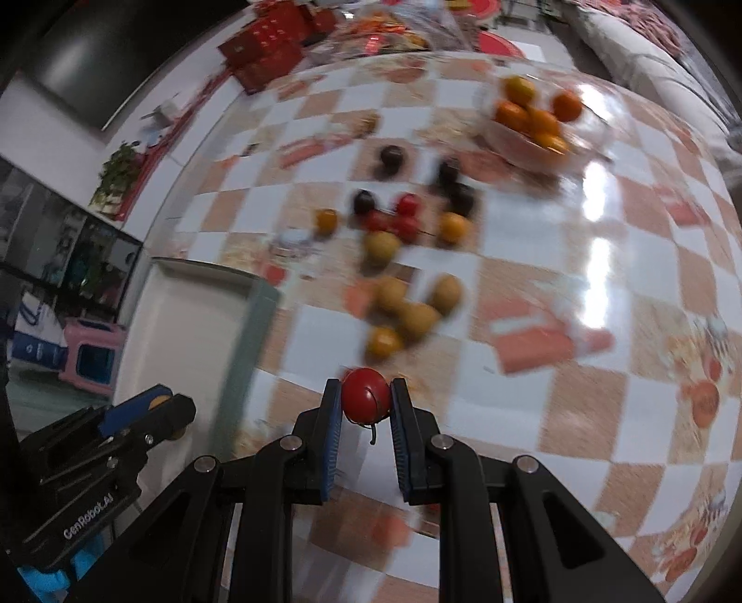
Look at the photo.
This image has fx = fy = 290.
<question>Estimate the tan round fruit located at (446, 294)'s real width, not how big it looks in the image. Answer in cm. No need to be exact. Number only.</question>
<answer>2</answer>
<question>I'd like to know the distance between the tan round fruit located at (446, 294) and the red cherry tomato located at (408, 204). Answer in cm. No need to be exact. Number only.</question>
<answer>8</answer>
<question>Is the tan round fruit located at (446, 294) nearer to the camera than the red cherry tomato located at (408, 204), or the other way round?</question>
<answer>tan round fruit</answer>
